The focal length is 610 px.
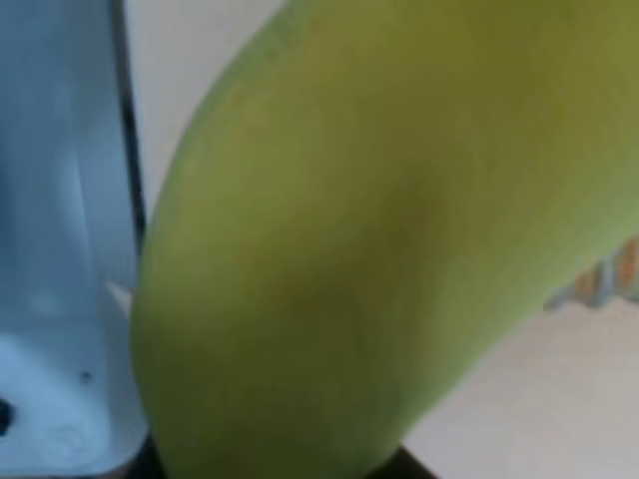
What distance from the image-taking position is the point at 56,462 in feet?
1.60

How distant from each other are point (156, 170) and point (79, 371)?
0.27m

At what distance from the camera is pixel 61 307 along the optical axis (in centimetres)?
47.1

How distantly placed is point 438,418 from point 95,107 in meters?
0.32

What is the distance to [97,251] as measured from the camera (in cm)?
46.5

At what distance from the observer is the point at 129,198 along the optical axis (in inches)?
17.89

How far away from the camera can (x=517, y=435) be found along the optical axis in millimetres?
289

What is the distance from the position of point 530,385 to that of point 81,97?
1.164 ft

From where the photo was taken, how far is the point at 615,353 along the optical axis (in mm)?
275

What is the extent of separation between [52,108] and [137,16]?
0.715 ft

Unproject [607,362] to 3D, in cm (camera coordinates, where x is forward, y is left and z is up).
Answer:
(27.7, -12.6, -4.9)

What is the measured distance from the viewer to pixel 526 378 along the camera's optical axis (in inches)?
11.10

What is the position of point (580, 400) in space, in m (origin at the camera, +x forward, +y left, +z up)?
(0.282, -0.117, -0.068)

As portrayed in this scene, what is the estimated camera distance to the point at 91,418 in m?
0.48

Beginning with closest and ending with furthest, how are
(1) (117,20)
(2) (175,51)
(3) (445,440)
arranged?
(2) (175,51)
(3) (445,440)
(1) (117,20)

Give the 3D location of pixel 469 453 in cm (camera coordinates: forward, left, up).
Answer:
(29.4, -6.9, -9.6)

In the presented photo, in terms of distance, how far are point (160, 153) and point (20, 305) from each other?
267 mm

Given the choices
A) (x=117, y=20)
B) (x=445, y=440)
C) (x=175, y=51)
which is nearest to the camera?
(x=175, y=51)

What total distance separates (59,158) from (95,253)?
74 millimetres

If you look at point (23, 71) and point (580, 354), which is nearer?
point (580, 354)

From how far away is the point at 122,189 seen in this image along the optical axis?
0.46 metres

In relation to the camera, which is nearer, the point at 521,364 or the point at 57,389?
the point at 521,364

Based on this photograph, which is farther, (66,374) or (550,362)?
(66,374)
